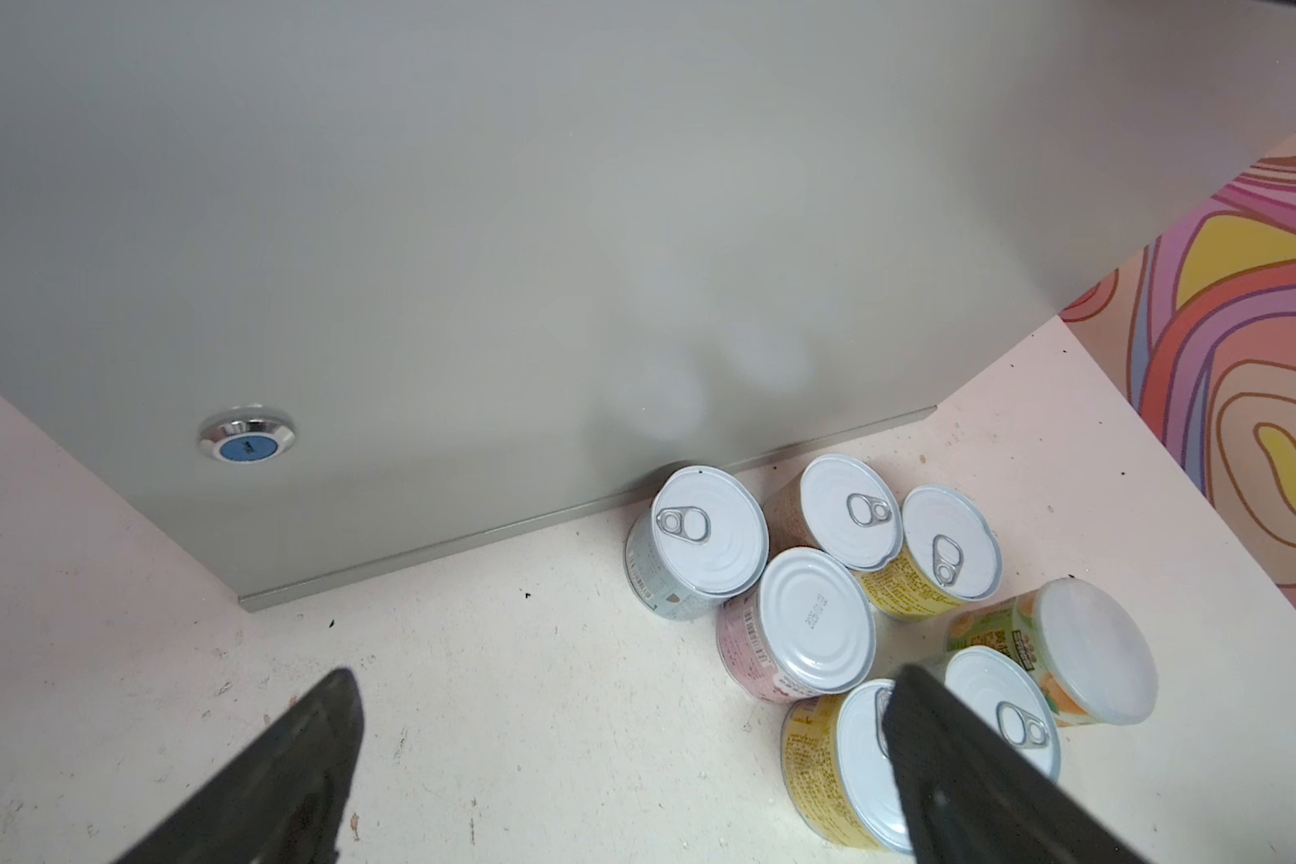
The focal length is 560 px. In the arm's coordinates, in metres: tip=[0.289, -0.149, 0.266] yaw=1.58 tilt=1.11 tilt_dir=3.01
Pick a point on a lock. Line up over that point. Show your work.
Lock: at (244, 437)
Where the gripper would land: (490, 782)
Offset right in the image ~ -0.103 m
Offset up in the image ~ 0.080 m
Image right, in the arm's axes = (cos(yaw), sin(yaw)) = (cos(1.58), sin(1.58)) = (-0.009, 1.000)
Image up, in the arm's axes = (-sin(yaw), cos(yaw)) = (-1.000, -0.009)
Move = offset right * image right + offset up * image up = -0.103 * (-0.009, 1.000) + 0.080 * (-1.000, -0.009) = (-0.079, -0.104) m
New position = tip + move = (0.289, -0.149) + (-0.079, -0.104) = (0.210, -0.253) m
Length of the move = sqrt((-0.079)**2 + (-0.104)**2) = 0.131 m
Already lined up (within 0.02 m)? 0.131 >= 0.02, so no
